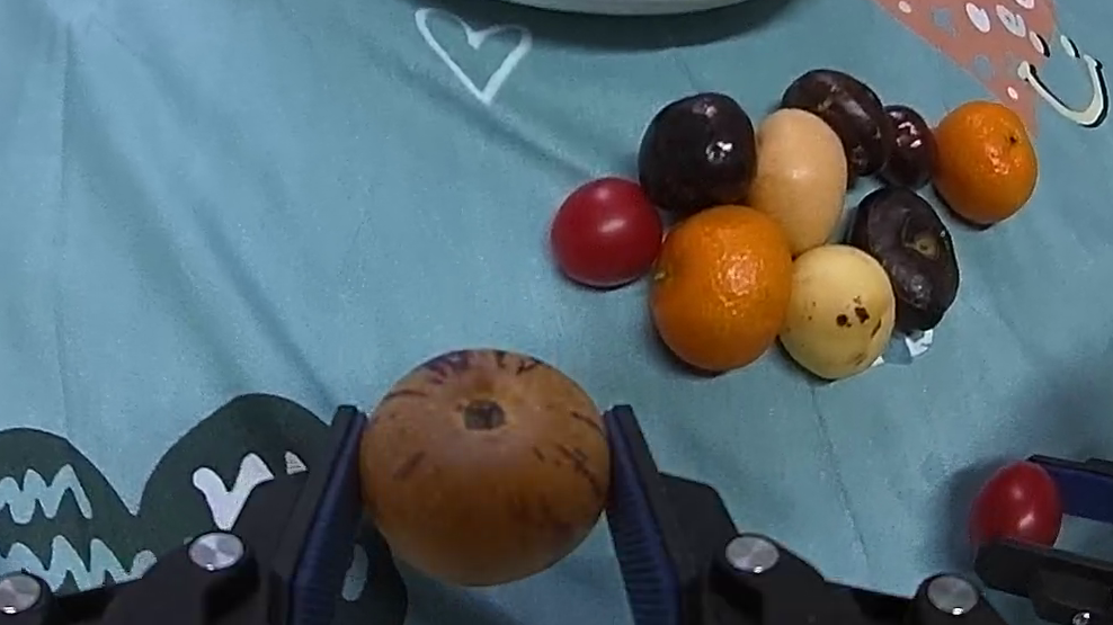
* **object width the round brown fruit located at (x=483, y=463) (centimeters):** 3.9
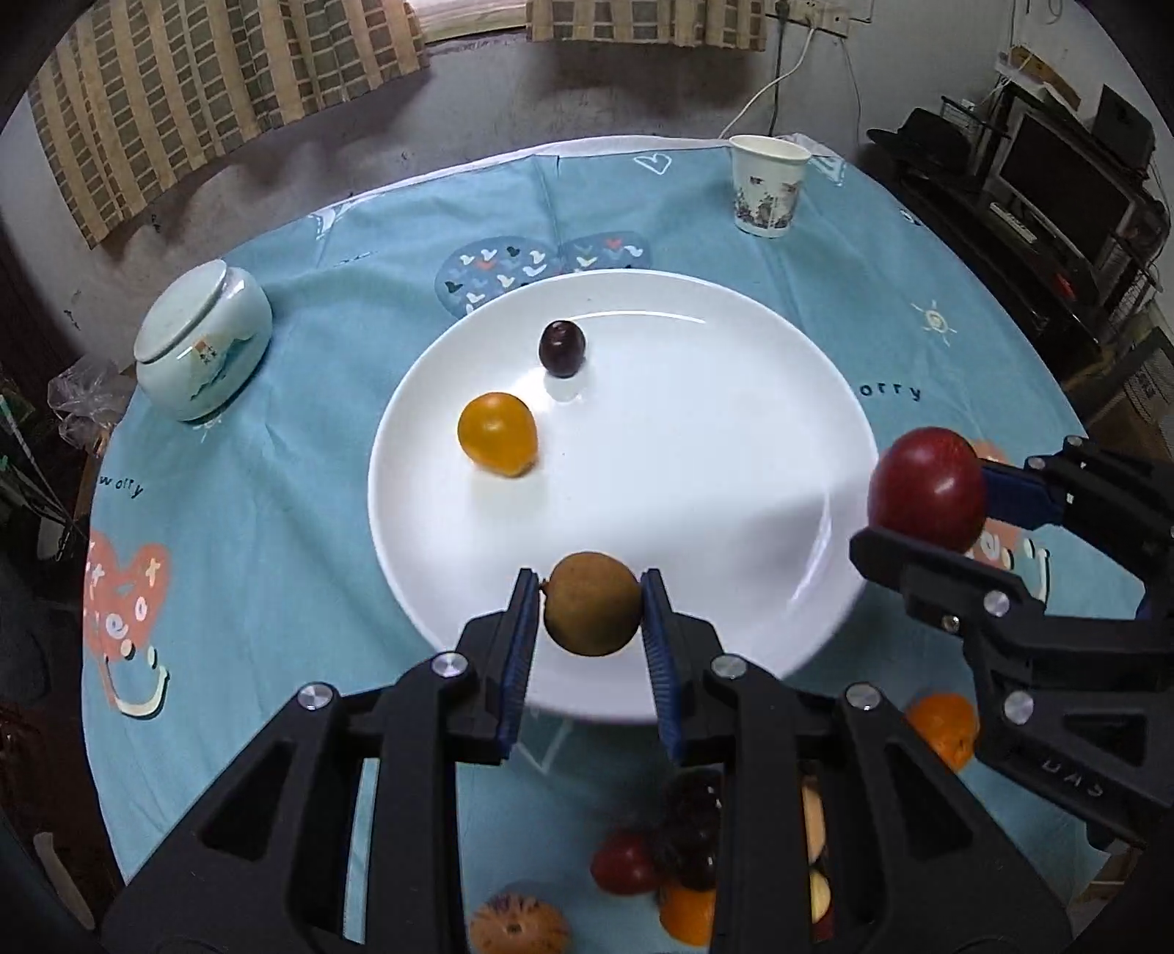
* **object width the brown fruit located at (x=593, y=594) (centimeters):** 2.4
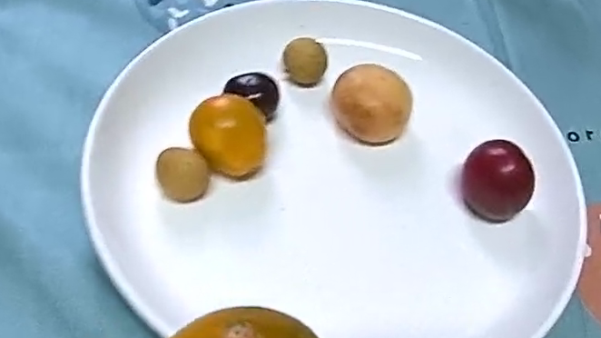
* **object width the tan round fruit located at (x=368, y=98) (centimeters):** 4.4
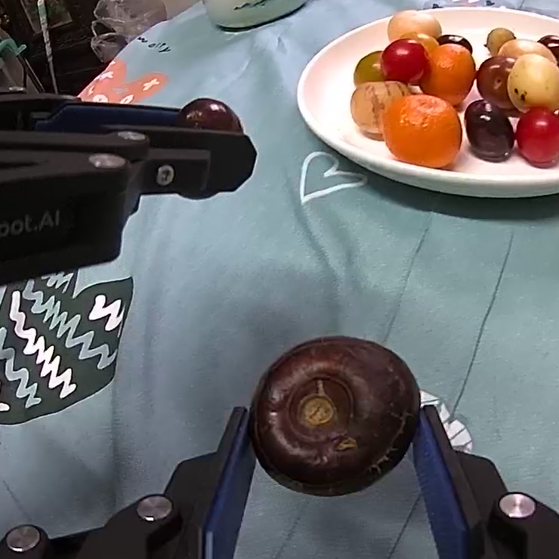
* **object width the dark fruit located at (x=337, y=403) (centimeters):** 4.0
